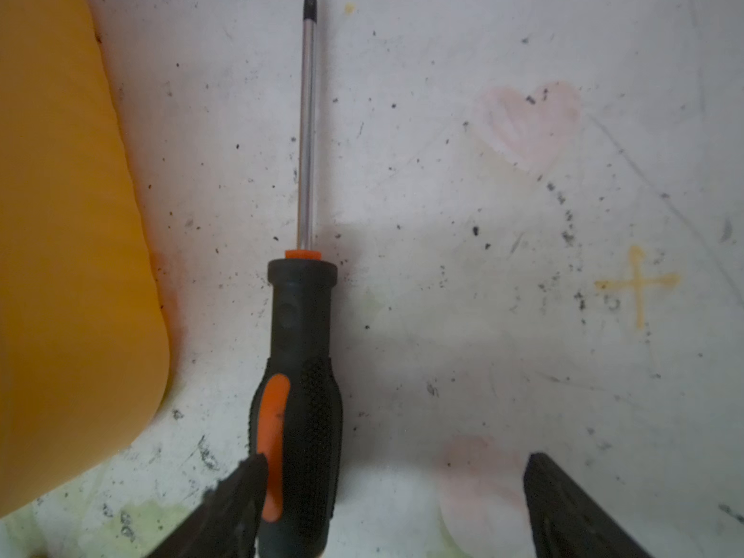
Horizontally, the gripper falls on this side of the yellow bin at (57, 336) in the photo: right
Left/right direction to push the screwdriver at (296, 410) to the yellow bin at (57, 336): left.
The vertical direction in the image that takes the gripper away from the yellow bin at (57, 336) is down.
